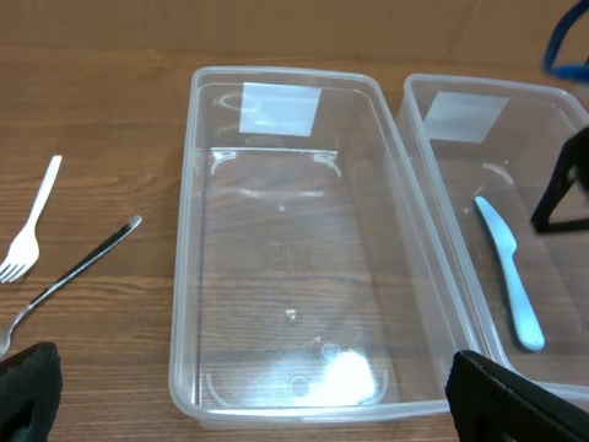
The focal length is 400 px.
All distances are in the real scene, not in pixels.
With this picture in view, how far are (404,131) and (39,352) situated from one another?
0.371 meters

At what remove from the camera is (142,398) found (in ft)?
0.934

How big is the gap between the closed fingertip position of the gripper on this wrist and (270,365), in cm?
23.7

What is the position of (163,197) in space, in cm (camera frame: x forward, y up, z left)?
(40.0, 2.5, 13.5)

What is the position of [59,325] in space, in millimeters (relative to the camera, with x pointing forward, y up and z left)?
(304, -85, 190)

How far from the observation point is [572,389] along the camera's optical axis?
0.250 meters

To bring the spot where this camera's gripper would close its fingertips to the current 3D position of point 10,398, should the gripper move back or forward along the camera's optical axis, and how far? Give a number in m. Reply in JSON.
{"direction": "back", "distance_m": 0.024}

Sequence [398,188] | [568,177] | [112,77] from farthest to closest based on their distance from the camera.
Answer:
[112,77], [398,188], [568,177]

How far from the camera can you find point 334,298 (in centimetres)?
36.4

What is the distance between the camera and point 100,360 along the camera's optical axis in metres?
0.295

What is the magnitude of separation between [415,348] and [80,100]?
1.528 ft

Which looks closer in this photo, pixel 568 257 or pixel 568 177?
pixel 568 177

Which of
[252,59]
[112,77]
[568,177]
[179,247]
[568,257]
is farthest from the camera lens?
[252,59]

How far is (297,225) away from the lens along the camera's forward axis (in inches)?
16.00

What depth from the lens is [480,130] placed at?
0.483 metres

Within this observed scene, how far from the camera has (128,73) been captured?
1.696 feet

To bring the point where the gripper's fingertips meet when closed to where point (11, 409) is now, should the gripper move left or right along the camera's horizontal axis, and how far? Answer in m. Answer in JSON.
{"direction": "left", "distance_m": 0.044}

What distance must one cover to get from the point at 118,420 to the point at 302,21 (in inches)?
20.84

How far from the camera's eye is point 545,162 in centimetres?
46.7

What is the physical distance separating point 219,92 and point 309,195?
0.142m

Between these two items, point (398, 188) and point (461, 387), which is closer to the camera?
point (461, 387)

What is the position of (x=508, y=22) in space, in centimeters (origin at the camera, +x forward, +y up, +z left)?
(60.9, 28.9, -31.1)

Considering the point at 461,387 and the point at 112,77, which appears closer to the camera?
the point at 461,387

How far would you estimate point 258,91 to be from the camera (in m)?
0.402

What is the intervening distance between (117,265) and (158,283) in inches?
1.67

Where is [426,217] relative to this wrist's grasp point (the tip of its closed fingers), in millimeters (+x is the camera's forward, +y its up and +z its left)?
(214, 36, -108)

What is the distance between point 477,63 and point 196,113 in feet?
1.677
